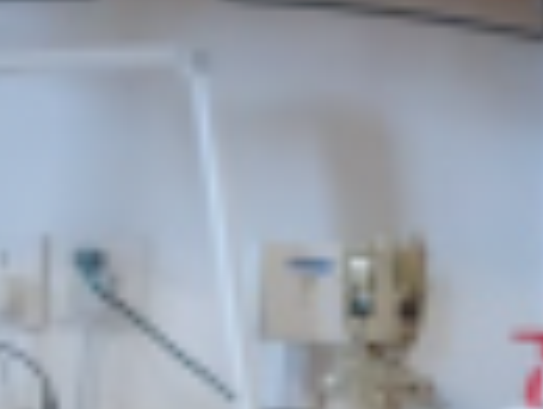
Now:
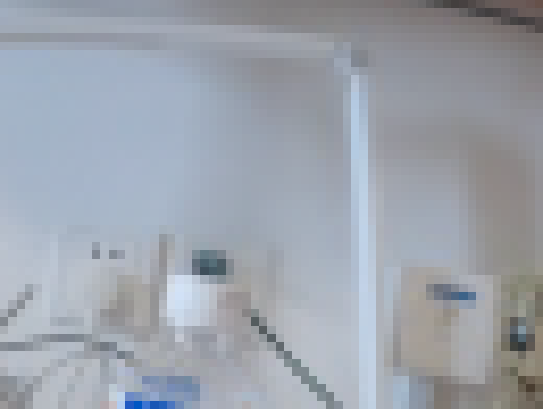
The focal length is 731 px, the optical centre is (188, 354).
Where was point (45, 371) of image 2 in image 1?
out of view
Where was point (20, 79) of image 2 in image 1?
out of view
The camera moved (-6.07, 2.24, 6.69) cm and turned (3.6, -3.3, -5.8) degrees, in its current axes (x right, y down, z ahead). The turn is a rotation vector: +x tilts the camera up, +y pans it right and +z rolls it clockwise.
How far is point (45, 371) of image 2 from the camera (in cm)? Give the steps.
Same point in image 1: out of view, so can't triangulate
Depth ~ 60.8 cm
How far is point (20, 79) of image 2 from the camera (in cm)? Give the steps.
Same point in image 1: out of view, so can't triangulate
Depth ~ 59.1 cm
